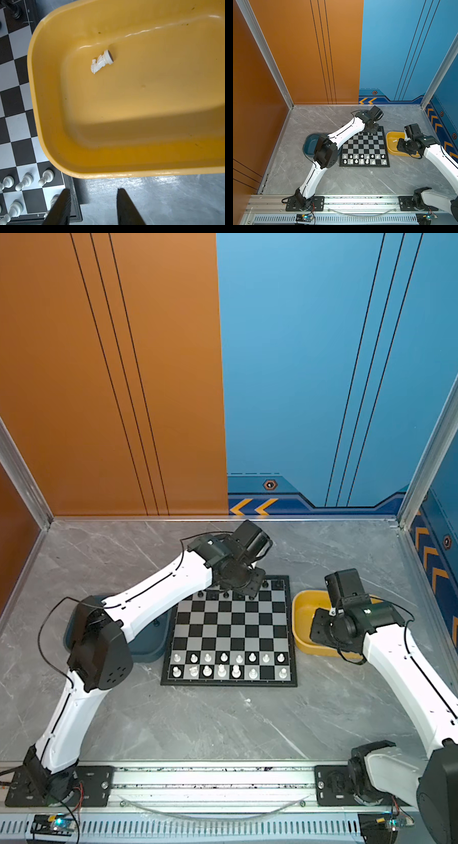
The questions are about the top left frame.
Should the hand be moved left or right to match up with the white knight located at (101, 62)?
right
How deep is the white knight located at (101, 62) relative to the fingertips, in the gripper's pointing direction?
13.4 centimeters
Would you say the yellow tray located at (48, 127) is left or right of the gripper?
left
